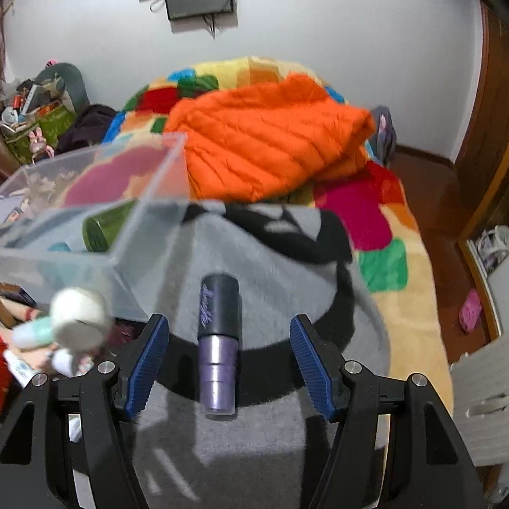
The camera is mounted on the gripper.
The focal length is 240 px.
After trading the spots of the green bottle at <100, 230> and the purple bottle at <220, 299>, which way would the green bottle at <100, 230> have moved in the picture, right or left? right
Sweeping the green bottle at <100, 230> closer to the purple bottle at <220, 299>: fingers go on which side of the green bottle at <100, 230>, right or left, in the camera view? left
